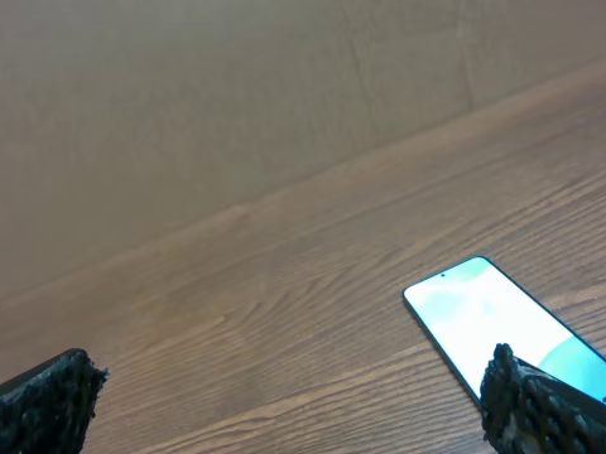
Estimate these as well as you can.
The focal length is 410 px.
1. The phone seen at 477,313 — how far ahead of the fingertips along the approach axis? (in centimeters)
About 16.3 centimeters
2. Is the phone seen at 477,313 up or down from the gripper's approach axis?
Down
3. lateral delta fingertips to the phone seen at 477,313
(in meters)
0.130 meters right
